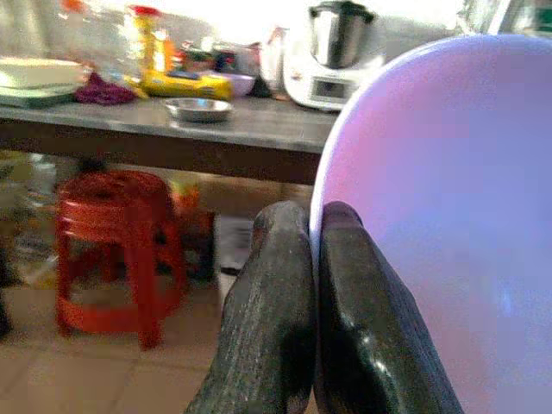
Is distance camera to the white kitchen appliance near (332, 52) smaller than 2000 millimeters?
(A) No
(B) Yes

B

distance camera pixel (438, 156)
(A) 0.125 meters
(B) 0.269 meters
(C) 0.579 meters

A

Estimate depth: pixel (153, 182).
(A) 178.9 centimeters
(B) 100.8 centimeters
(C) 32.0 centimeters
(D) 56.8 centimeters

B

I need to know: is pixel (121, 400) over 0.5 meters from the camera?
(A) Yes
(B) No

A

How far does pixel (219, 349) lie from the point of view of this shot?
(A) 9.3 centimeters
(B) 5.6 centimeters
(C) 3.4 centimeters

B

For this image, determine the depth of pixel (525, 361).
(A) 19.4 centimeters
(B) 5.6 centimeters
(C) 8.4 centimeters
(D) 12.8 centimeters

D

